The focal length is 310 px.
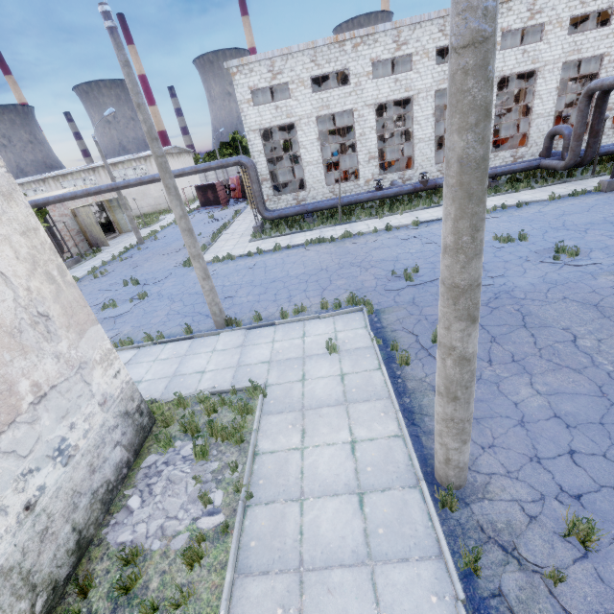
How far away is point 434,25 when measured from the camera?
21.1 meters

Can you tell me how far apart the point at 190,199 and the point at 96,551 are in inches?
2255

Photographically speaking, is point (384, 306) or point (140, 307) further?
point (140, 307)

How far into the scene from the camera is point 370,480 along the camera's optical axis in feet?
17.6

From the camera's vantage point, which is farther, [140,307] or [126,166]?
[126,166]

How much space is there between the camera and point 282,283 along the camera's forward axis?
13859 millimetres

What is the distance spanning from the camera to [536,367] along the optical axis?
6.85m

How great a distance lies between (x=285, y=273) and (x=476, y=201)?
40.2ft

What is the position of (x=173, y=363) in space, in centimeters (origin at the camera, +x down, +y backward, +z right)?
(179, -979, -427)

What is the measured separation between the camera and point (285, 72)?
22.3 meters

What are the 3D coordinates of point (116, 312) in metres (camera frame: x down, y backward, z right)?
(0.25, -14.39, -8.93)

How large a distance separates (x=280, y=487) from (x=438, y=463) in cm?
276

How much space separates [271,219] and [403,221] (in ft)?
31.2

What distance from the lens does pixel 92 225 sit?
1153 inches

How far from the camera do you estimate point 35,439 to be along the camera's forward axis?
4668 mm

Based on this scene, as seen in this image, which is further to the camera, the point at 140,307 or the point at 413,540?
the point at 140,307

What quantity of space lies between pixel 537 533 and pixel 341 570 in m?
2.76

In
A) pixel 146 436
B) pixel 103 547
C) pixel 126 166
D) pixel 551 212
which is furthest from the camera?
pixel 126 166

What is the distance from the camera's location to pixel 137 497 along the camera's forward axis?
5.88m

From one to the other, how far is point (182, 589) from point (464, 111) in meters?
6.83

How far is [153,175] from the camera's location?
21500 mm

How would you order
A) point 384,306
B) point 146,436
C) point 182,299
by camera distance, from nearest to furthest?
point 146,436
point 384,306
point 182,299

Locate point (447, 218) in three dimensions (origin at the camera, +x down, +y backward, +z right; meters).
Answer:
(-0.90, -3.10, 1.42)
